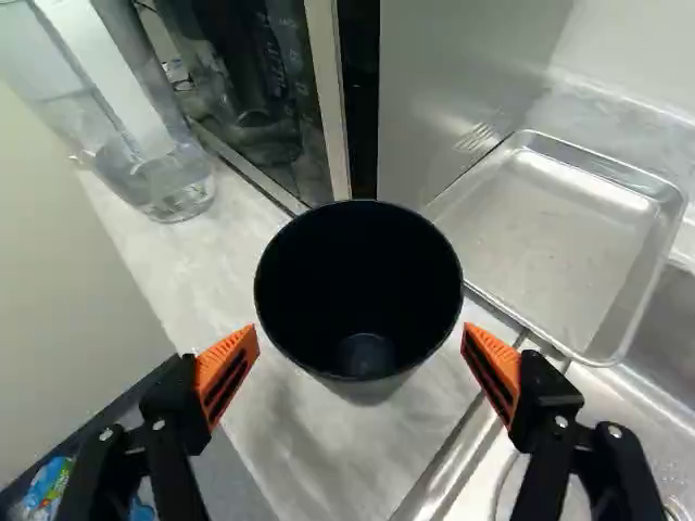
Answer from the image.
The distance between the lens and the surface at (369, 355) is 24.5cm.
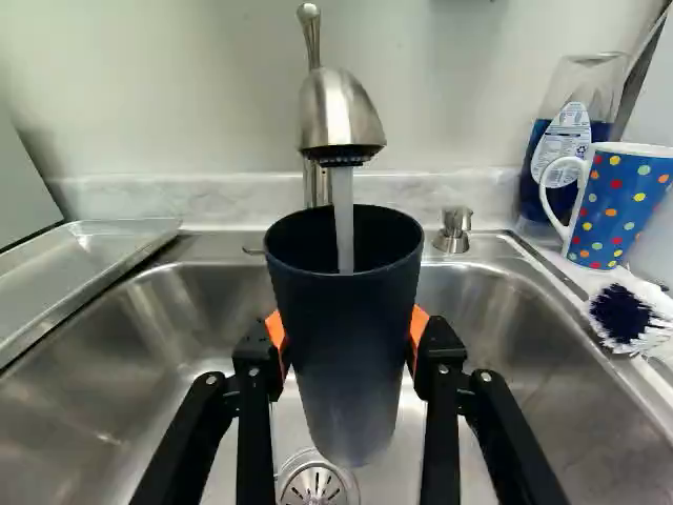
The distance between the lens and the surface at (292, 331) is 11.0cm.
